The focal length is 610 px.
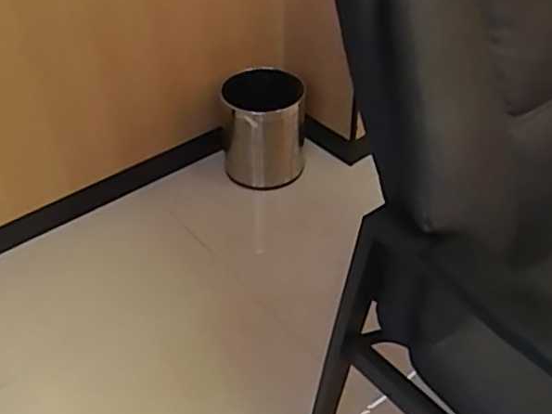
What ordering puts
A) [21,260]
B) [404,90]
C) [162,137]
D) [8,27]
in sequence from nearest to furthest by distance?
[404,90]
[8,27]
[21,260]
[162,137]

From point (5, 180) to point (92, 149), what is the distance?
0.237m

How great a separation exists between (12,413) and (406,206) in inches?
42.47

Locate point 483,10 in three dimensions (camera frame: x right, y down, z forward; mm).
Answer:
(210, -200, 633)

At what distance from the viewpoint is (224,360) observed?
132.8cm

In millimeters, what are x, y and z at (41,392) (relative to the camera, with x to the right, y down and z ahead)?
(-529, 416, 1339)

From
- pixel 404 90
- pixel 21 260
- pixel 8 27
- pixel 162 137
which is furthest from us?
pixel 162 137

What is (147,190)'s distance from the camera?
1.631 metres

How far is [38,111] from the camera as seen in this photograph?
58.57 inches

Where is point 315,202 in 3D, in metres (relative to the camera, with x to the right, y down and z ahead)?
(0.108, -0.012, 1.719)

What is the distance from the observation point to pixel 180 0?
5.049 ft

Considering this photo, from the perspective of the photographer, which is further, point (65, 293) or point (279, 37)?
point (279, 37)

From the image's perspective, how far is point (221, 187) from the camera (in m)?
1.813

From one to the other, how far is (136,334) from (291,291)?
1.960ft

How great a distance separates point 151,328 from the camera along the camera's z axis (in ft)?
4.694

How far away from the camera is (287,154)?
1626 mm

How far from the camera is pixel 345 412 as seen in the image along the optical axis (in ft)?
3.905

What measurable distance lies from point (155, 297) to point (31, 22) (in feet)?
2.358

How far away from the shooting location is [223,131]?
1690 millimetres

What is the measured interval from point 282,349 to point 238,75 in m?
0.757

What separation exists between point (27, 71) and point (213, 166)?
1.930ft

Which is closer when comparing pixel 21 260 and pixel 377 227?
pixel 377 227

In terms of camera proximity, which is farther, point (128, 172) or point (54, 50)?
point (128, 172)
